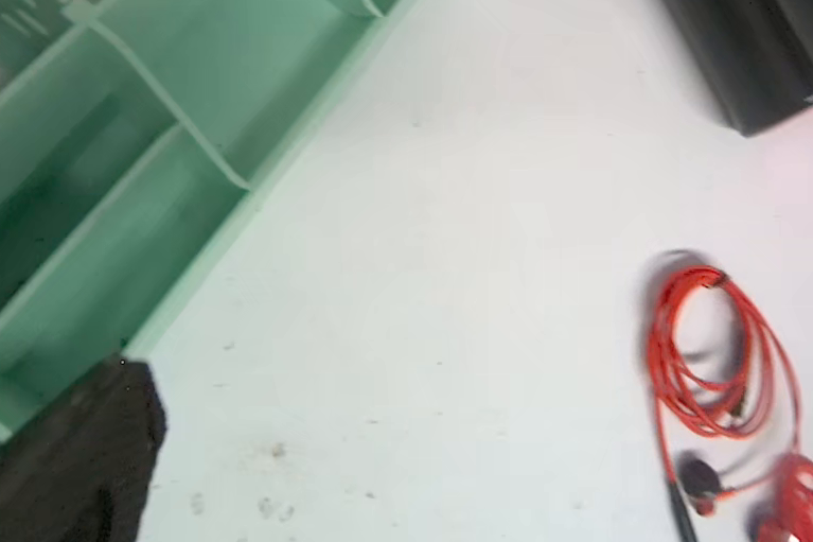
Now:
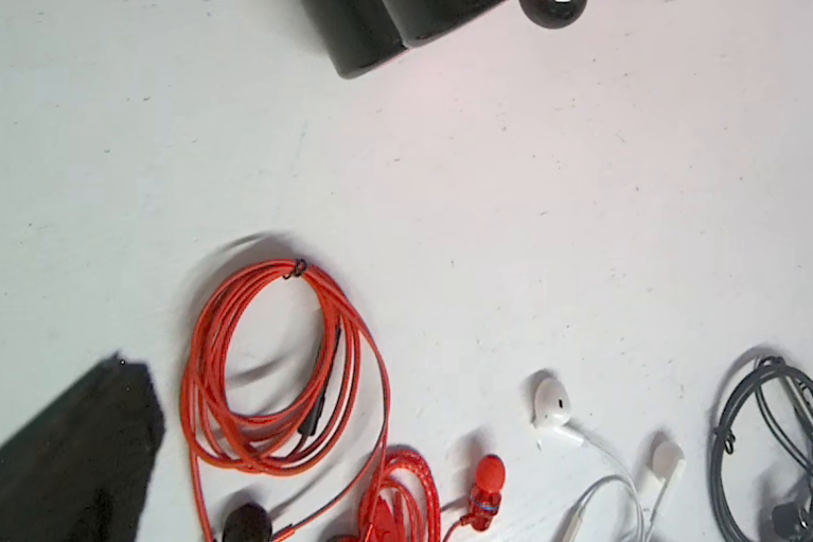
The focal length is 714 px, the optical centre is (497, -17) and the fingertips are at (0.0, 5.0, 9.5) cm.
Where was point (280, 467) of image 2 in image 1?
[723, 433]
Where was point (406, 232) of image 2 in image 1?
[793, 275]
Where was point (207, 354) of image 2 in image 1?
[662, 331]
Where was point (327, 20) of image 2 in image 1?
[731, 89]
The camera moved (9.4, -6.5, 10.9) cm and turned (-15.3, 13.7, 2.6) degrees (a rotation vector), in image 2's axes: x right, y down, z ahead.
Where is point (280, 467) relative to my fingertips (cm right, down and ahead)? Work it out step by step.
In image 1: (723, 433)
Lens distortion: small
With the camera's turn undone = (723, 433) rotated by (15.3, -13.7, -2.6) degrees = (543, 182)
Shift in y = 182 − 467 = -285 px
Pixels from centre = 182 − (-17) = 199 px
Depth = (focal length × move down − pixels from centre × move ahead) ÷ shift = (714 × (-6.5) − 199 × 10.9) ÷ (-285) = (-4641 − 2169.1) ÷ (-285) = -6810.1 ÷ (-285) = 23.9 cm
Right of the camera ≈ -7.3 cm
Down from the camera ≈ 15.2 cm
From the fingertips = (right, down, depth) − fingertips = (-7.3, 15.2, 23.9) − (0.0, 5.0, 9.5) = (-7.3, 10.2, 14.4) cm
Between the fingers? no
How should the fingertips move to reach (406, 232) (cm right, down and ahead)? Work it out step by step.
In image 1: (793, 275)
Lens distortion: small
With the camera's turn undone = (793, 275) rotated by (15.3, -13.7, -2.6) degrees = (602, 50)
Shift in x = 602 − 406 = 196 px
Pixels from centre = 602 − 497 = 105 px
Depth = (focal length × move right − pixels from centre × move ahead) ÷ shift = (714 × 9.4 − 105 × 10.9) ÷ 196 = (6711.6 − 1144.5) ÷ 196 = 5567.1 ÷ 196 = 28.4 cm
Right of the camera ≈ -3.6 cm
Down from the camera ≈ 9.3 cm
From the fingertips = (right, down, depth) − fingertips = (-3.6, 9.3, 28.4) − (0.0, 5.0, 9.5) = (-3.6, 4.3, 18.9) cm
Between the fingers? no
